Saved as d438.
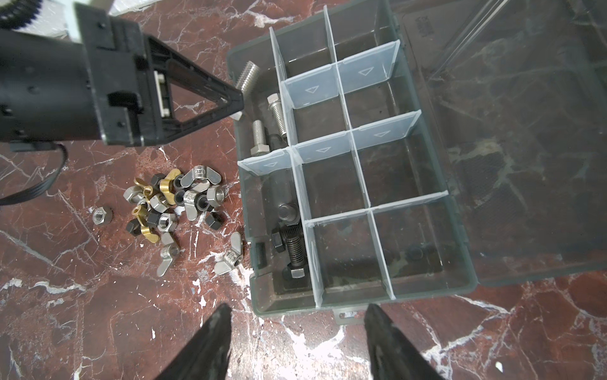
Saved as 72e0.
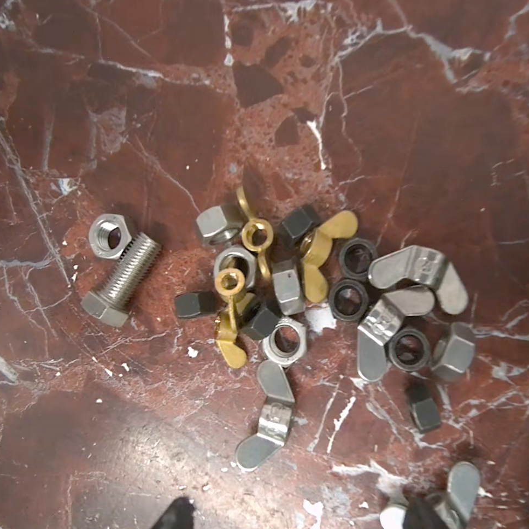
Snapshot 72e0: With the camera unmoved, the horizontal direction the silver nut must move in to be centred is left.
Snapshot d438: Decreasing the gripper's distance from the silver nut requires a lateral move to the left.
